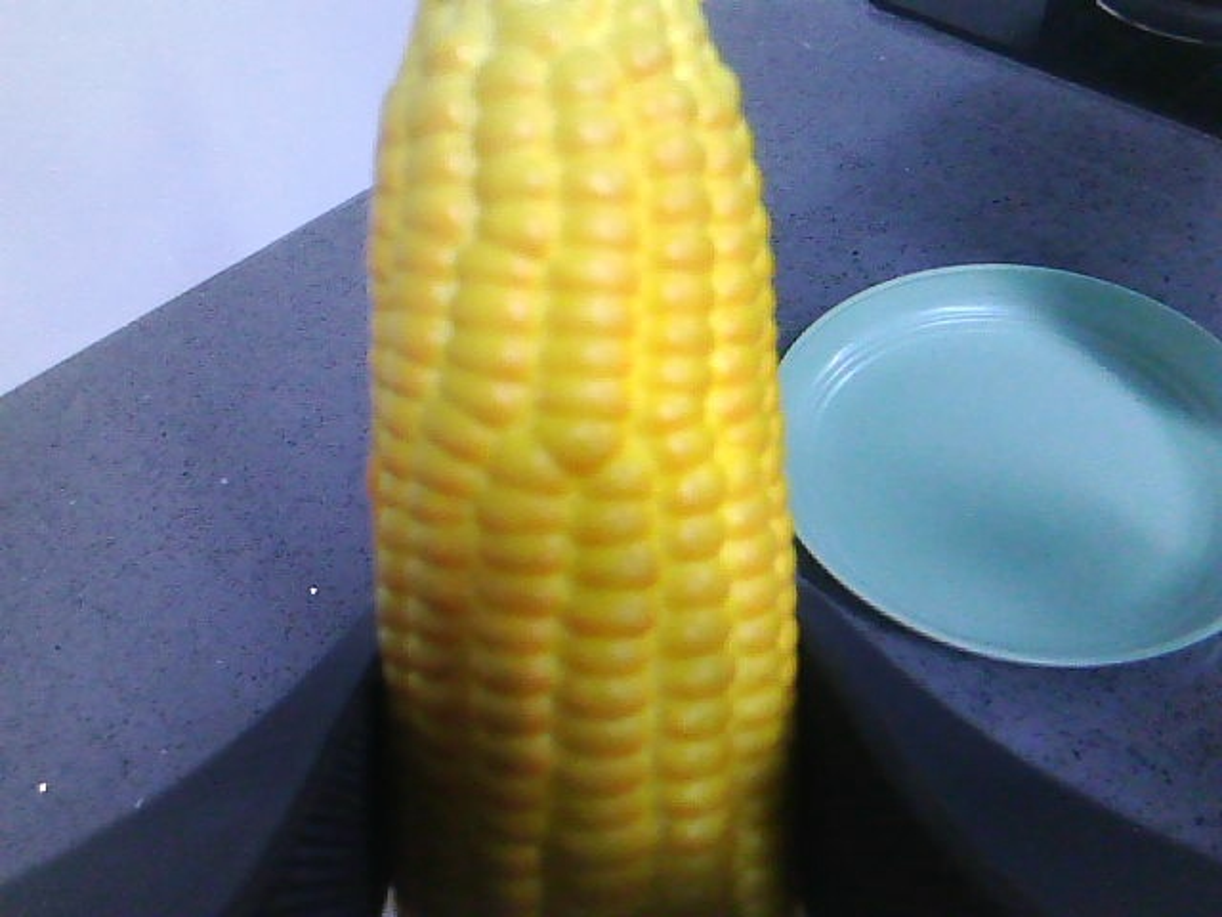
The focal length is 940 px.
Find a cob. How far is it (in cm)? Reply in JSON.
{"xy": [587, 631], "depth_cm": 8.8}
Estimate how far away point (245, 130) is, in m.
0.54
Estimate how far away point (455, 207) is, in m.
0.09
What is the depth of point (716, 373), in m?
0.09
